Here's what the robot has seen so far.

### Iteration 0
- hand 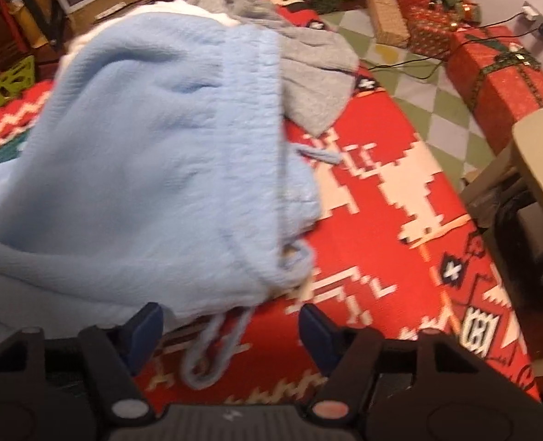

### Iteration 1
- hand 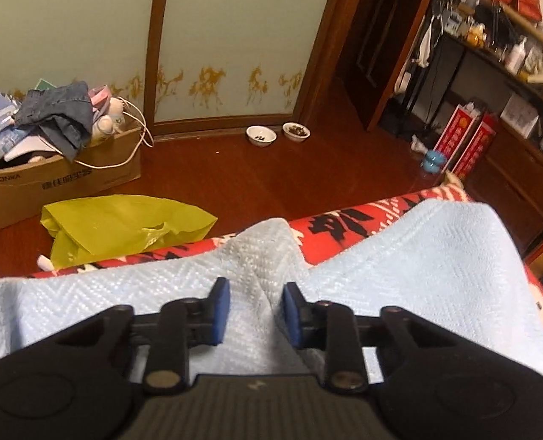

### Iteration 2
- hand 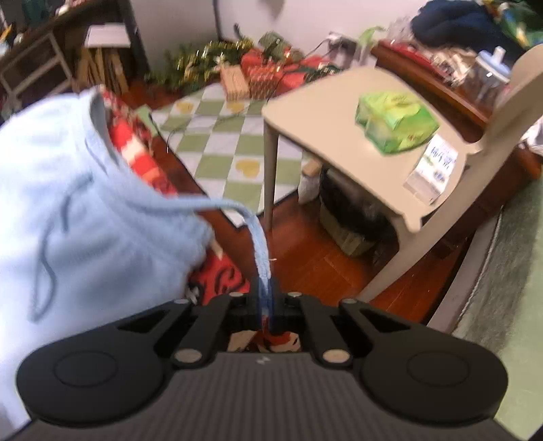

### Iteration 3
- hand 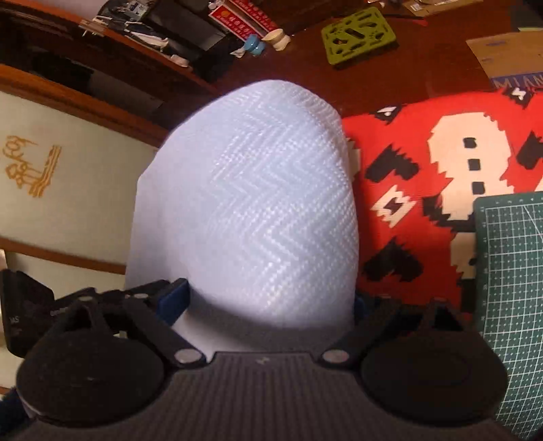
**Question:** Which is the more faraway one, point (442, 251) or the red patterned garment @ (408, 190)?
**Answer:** red patterned garment @ (408, 190)

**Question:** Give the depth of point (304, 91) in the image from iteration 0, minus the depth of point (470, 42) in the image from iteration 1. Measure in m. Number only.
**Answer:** -0.836

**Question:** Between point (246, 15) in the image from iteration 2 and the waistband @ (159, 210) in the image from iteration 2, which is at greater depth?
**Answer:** point (246, 15) in the image from iteration 2

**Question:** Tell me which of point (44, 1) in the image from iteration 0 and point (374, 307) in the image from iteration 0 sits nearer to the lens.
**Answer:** point (374, 307) in the image from iteration 0

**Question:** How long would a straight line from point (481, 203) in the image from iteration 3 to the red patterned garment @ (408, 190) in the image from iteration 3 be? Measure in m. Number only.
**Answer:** 0.058

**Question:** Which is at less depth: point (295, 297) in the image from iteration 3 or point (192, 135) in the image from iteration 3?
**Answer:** point (295, 297) in the image from iteration 3

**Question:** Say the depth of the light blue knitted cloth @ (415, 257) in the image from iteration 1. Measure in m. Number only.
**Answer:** 0.226

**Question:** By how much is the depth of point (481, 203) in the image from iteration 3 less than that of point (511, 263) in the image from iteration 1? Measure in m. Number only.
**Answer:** 0.084

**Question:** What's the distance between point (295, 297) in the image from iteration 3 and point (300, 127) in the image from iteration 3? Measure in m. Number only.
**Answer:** 0.086

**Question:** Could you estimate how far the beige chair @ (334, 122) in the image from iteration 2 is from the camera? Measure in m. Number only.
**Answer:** 0.383

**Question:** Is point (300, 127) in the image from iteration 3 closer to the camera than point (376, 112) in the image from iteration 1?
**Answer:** Yes

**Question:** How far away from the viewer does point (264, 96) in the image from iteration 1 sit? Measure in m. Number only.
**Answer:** 1.261

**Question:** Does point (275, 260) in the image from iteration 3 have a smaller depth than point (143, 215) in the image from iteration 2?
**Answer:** Yes

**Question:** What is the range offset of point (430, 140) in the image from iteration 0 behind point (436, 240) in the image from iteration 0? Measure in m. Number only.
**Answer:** 0.649

